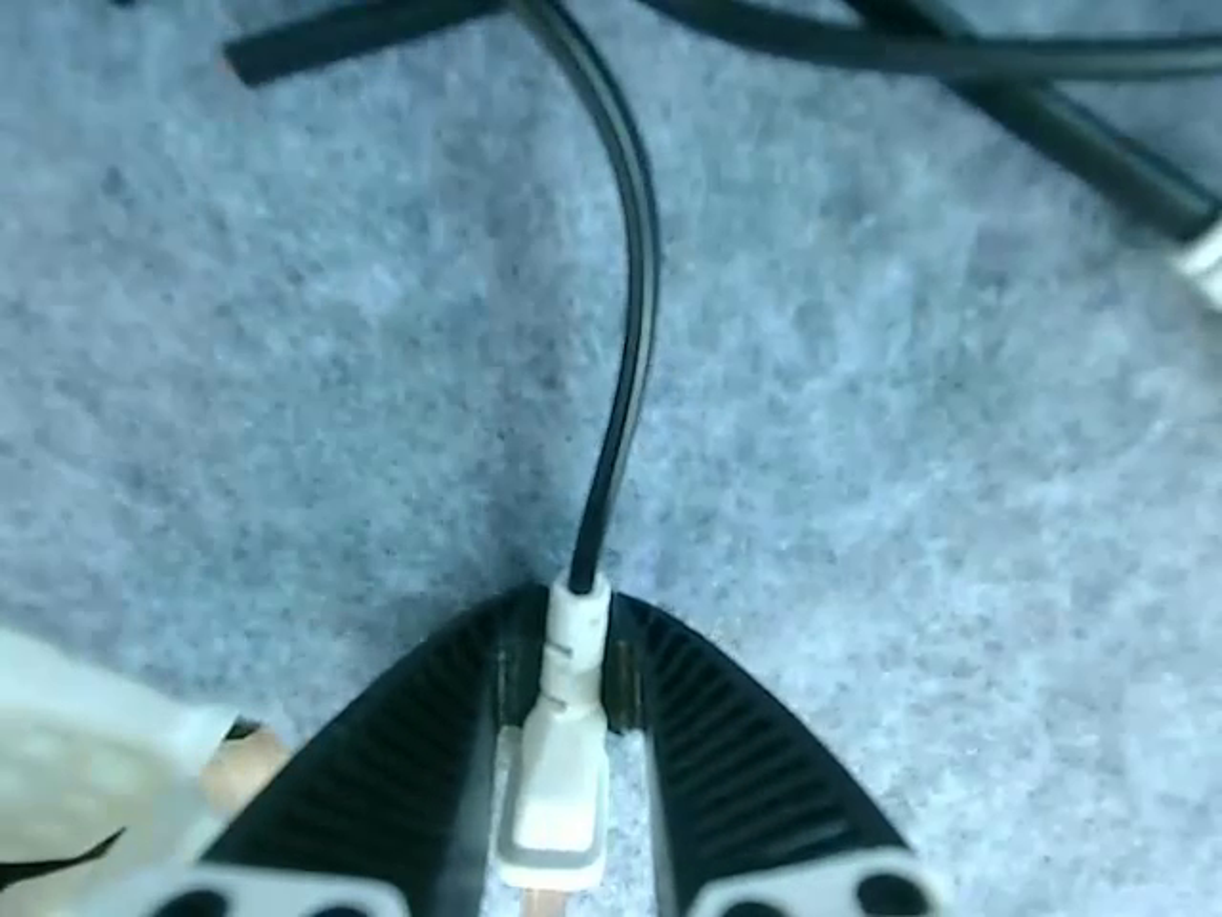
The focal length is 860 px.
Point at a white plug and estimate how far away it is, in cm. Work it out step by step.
Location: (554, 816)
Opposite edges: (521, 731), (607, 735)
Apparent size = √((607 - 521)² + (735 - 731)²) = 86 px
True size ≈ 1.1 cm
Depth = focal length · true size / apparent size = 860 · 1.1 / 86 = 11.0 cm
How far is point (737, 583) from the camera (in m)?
0.115
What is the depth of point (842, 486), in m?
0.108
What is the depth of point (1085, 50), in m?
0.085
